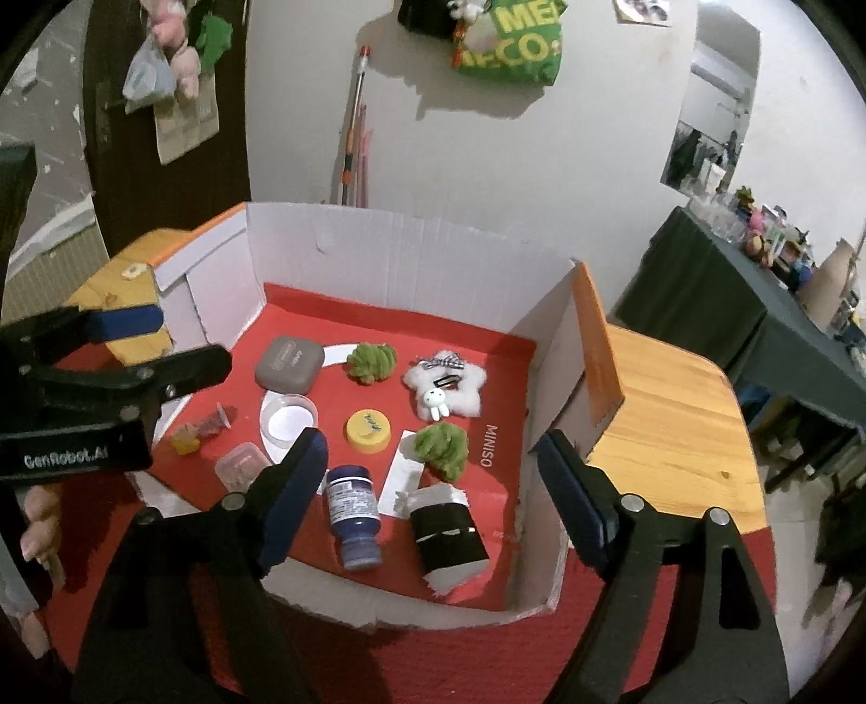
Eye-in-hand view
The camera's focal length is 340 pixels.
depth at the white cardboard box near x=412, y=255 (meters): 0.249
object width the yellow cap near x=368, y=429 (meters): 0.031
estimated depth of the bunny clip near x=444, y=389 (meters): 0.250
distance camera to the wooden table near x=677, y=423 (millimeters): 260
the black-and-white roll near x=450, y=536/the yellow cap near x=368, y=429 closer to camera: black-and-white roll
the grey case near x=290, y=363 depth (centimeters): 23.7
